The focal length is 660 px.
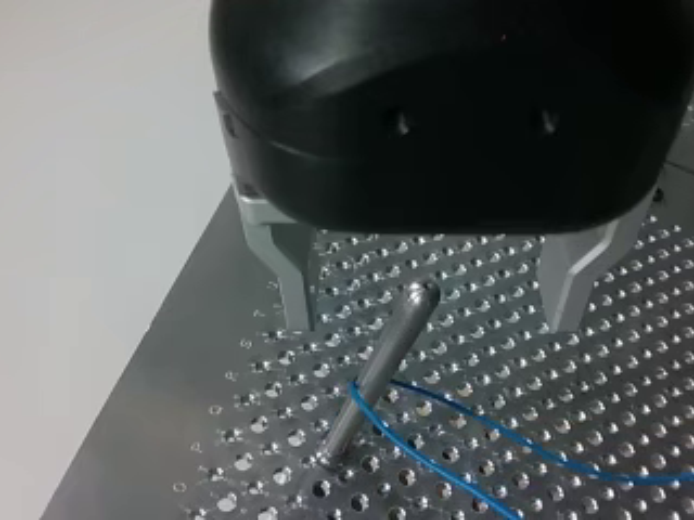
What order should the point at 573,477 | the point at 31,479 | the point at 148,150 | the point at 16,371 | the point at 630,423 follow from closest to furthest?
the point at 31,479, the point at 16,371, the point at 573,477, the point at 630,423, the point at 148,150

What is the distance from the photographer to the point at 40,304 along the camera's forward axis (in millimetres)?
353

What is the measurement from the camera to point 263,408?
340 mm

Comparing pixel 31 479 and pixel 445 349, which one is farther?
pixel 445 349

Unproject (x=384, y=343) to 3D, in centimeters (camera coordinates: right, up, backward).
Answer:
(1.3, -3.0, -23.2)

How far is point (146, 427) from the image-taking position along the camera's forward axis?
323 mm

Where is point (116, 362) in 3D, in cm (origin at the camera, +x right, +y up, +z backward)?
(-11.7, -5.2, -34.1)

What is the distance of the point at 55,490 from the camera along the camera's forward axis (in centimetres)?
30.0

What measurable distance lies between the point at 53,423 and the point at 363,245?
19.5 cm

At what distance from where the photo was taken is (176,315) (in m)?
0.36

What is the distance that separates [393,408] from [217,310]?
11.0 cm

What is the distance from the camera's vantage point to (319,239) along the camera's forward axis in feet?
1.34

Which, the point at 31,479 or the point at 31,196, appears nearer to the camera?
the point at 31,479

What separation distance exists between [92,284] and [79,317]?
0.02 meters

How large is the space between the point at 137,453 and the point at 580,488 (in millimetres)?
230

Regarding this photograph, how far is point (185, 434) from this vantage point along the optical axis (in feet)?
1.06

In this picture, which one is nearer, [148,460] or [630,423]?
[148,460]

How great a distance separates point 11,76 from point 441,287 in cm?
30.6

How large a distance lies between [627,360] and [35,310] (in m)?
0.34

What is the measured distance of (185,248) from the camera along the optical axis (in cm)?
38.9

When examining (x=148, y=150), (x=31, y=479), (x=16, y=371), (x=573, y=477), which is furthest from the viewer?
(x=148, y=150)

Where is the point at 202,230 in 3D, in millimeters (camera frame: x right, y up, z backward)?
(-86, 17, -399)

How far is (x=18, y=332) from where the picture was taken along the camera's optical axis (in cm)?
34.3
